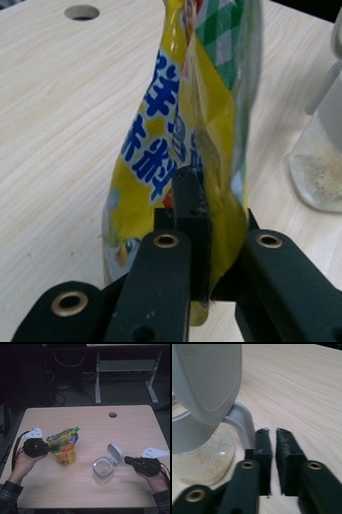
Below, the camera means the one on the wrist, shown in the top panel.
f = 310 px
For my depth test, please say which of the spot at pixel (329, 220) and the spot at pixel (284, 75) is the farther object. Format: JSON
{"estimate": "spot at pixel (284, 75)"}

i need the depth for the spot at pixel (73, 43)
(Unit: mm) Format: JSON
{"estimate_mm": 394}

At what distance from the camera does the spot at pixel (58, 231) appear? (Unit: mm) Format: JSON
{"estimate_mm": 237}

